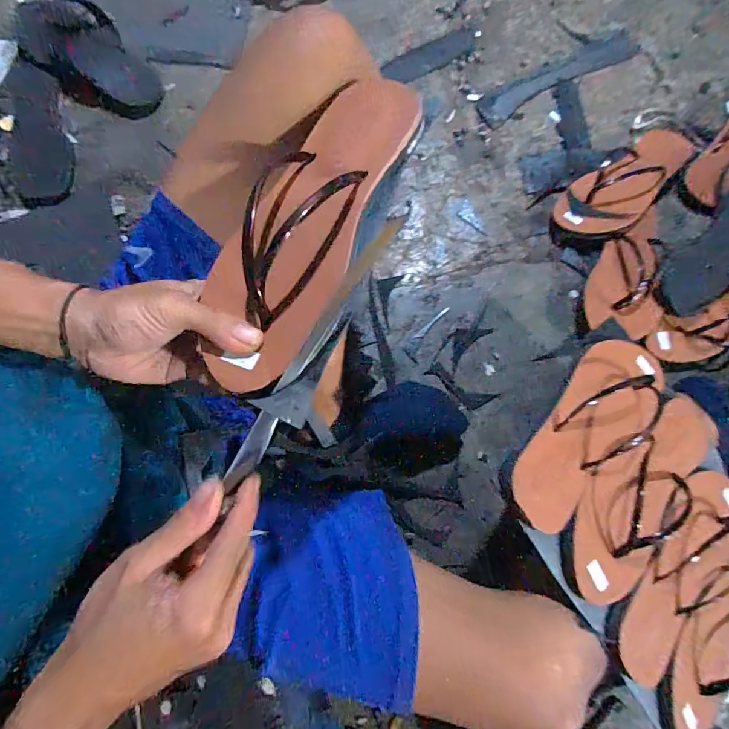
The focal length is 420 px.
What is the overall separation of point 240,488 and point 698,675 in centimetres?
47.6

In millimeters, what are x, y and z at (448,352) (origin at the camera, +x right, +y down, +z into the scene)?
(113, -16, 568)

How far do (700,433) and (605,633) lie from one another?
253 mm

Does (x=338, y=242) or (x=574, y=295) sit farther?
(x=574, y=295)

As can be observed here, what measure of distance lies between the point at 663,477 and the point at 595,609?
0.157 metres

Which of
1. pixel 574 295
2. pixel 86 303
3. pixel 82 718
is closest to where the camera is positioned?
pixel 82 718

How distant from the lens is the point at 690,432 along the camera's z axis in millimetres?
462

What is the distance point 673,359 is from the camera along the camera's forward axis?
55.2 centimetres

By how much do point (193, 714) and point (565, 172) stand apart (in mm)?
844

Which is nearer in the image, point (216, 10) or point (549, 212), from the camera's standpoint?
point (549, 212)

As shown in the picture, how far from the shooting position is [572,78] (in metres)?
0.677

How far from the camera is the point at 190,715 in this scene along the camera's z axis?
0.468m

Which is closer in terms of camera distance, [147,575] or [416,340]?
[147,575]

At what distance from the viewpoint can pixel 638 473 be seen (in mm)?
405

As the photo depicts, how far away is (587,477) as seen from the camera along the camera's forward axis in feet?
1.257

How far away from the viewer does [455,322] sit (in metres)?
0.576

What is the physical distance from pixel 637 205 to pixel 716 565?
0.445 metres

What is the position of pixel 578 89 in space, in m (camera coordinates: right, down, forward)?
(0.342, -0.438, 0.674)

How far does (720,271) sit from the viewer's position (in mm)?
566

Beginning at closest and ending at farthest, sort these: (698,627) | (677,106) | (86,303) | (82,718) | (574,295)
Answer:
(82,718) < (86,303) < (698,627) < (574,295) < (677,106)

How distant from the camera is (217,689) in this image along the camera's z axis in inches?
18.90

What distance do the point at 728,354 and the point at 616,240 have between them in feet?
0.675

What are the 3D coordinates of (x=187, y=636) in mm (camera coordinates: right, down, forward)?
(-95, 145, 226)
